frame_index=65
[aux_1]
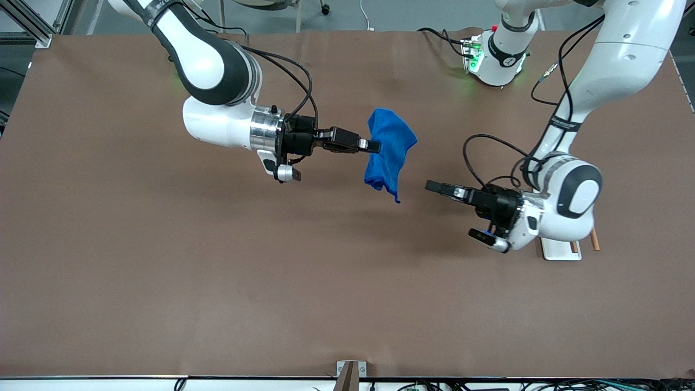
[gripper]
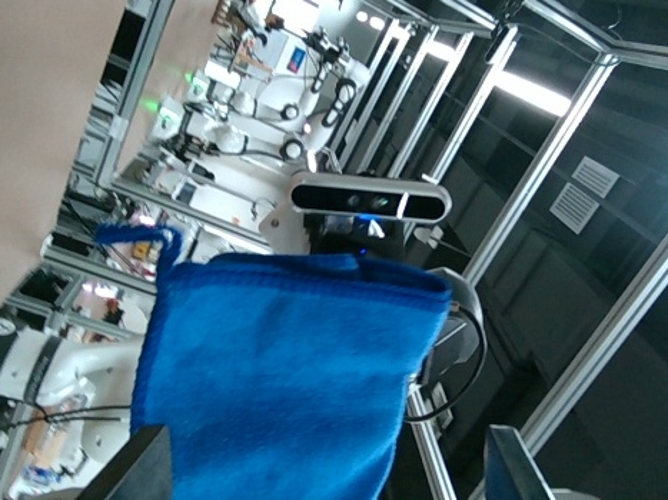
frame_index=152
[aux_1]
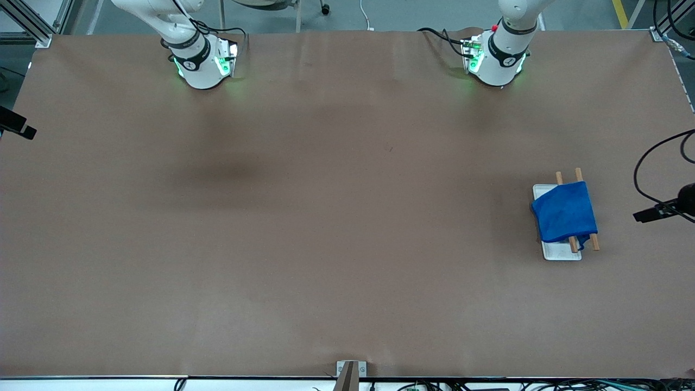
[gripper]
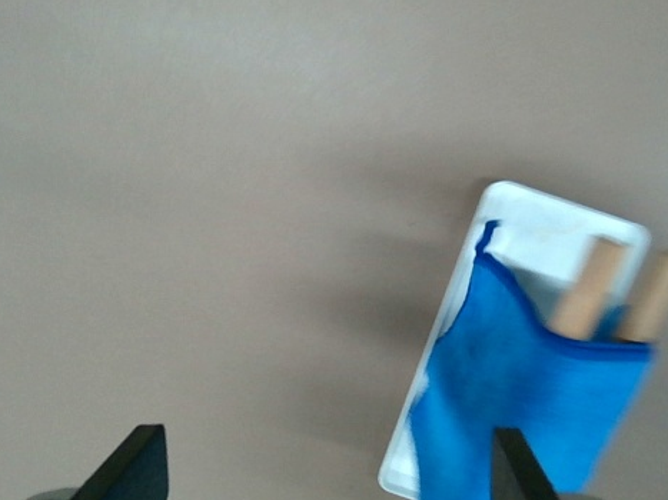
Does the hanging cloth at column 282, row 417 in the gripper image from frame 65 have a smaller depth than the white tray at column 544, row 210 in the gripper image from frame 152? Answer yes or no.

yes

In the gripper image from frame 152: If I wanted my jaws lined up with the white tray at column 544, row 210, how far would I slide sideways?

right by 12.8cm

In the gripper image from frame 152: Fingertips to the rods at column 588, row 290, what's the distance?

13.7cm

